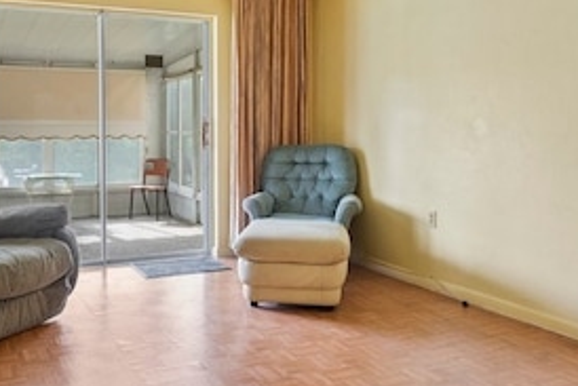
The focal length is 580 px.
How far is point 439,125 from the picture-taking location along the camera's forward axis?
4.03 meters

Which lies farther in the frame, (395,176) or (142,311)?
(395,176)

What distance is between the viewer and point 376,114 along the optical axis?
4.52m

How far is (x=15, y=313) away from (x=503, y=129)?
2946mm

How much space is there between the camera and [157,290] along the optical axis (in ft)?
13.1

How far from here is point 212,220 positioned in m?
4.90

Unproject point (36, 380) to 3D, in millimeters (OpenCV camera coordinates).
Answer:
(-1136, 823, 2587)

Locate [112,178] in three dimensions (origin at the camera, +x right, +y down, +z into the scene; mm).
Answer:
(-1461, -133, 4612)

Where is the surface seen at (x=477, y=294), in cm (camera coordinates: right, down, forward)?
(114, 59, 391)

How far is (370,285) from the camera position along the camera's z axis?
4320 mm

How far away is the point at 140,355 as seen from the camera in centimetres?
292

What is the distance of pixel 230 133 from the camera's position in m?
4.75

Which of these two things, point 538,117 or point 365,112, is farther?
point 365,112

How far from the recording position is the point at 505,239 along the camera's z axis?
371 cm

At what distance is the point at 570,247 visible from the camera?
3.38 meters

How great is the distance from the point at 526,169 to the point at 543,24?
0.83 metres

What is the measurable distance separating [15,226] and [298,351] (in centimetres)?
178

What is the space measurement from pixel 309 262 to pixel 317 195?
1141mm

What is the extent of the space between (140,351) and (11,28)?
263cm

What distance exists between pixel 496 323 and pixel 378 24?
223 centimetres

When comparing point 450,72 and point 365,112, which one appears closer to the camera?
point 450,72

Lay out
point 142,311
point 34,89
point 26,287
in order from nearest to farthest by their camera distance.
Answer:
point 26,287, point 142,311, point 34,89

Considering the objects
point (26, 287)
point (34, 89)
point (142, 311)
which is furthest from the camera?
point (34, 89)
